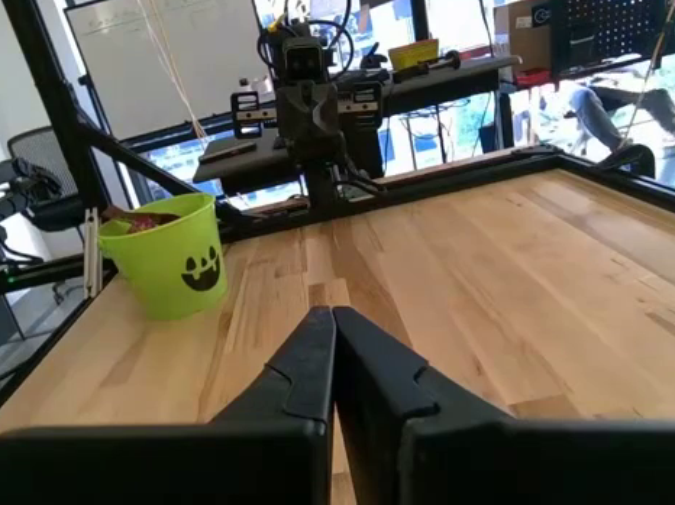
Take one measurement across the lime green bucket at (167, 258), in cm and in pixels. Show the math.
Physical span ≈ 11.6 cm
Edges: (123, 274), (219, 242)
Span in the image = √((219 − 123)² + (274 − 242)²) = 101 px
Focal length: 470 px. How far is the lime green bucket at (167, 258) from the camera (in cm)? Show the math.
Depth = focal length × physical span / span in the image = 470 × 11.6 / 101 = 54.0 cm
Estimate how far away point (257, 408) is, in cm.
6.2
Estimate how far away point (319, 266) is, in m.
0.60
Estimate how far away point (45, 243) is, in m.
3.47
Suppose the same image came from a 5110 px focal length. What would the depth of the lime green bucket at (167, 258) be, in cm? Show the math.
Depth = focal length × physical span / span in the image = 5110 × 11.6 / 101 = 586.9 cm
